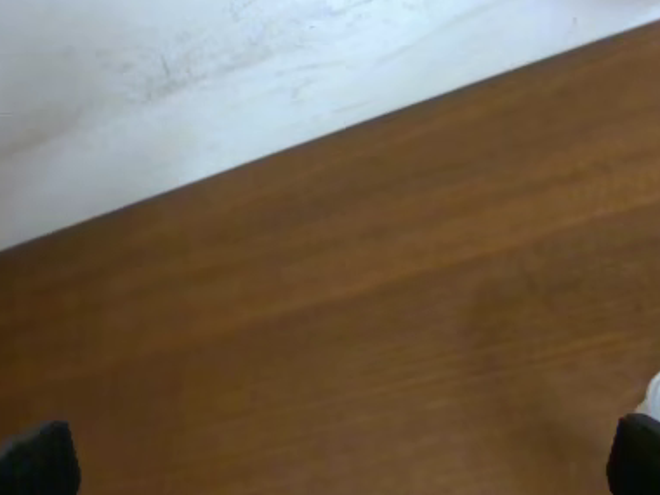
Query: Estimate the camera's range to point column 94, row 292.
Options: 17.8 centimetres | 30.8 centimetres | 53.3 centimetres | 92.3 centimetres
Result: 53.3 centimetres
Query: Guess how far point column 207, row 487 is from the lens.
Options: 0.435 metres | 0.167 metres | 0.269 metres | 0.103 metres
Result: 0.435 metres
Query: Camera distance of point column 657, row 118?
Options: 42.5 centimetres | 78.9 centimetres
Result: 42.5 centimetres
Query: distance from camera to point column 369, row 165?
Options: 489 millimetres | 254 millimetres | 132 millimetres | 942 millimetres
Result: 489 millimetres
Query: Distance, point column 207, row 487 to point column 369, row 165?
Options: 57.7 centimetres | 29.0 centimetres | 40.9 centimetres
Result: 29.0 centimetres
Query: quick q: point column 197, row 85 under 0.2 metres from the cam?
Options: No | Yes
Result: No
